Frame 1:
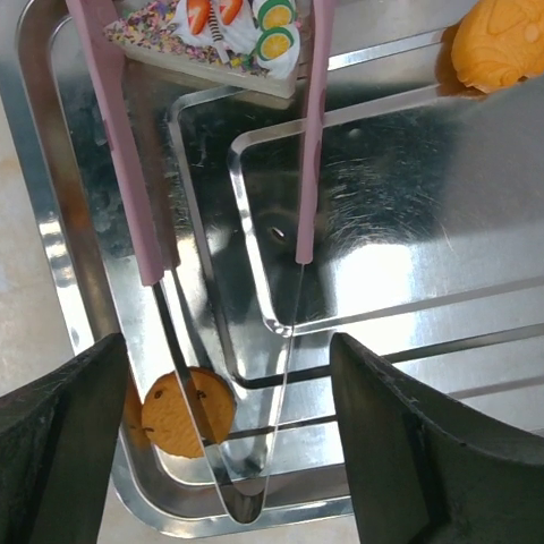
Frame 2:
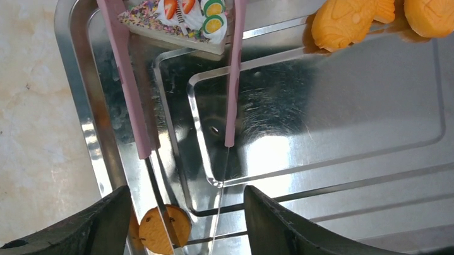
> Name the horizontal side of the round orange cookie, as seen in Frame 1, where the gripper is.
Right
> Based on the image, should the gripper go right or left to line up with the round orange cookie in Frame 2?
Left
